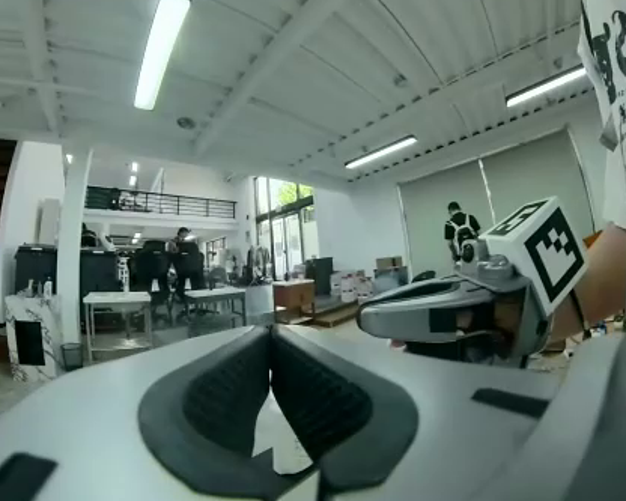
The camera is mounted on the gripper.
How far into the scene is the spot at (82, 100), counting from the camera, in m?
1.400
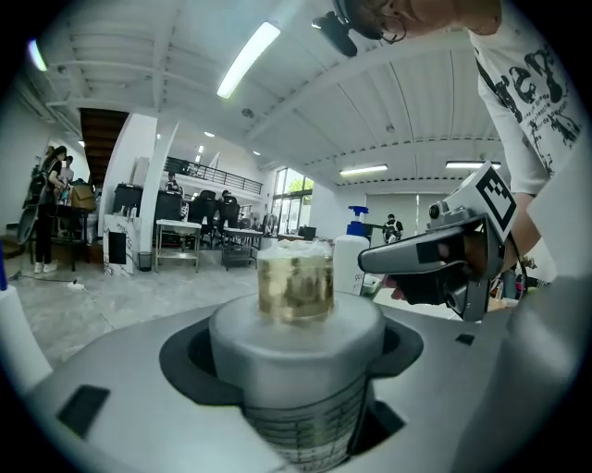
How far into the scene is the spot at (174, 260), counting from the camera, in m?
2.474
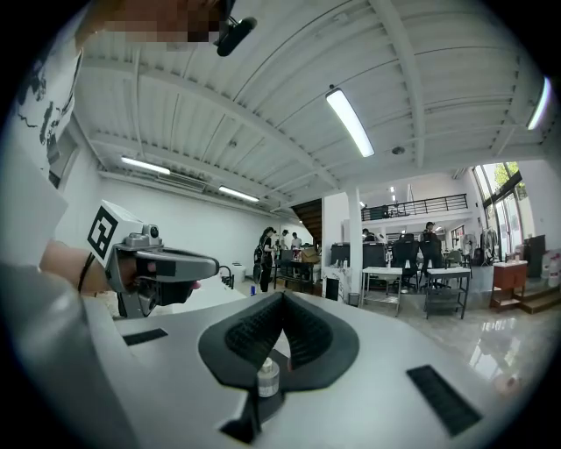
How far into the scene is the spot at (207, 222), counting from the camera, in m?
4.151
